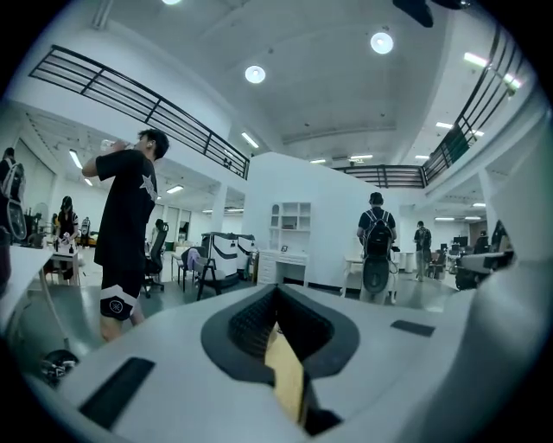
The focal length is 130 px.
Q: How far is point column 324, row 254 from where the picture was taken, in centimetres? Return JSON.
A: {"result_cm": 252.7}
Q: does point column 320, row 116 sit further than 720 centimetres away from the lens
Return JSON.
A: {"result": false}
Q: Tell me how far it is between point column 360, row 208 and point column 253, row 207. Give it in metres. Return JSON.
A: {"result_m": 2.504}
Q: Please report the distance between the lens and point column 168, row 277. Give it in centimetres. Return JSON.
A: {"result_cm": 210.7}
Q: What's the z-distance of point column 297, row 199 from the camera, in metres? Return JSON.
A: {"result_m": 2.903}
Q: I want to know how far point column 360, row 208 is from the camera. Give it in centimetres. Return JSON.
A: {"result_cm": 236.3}
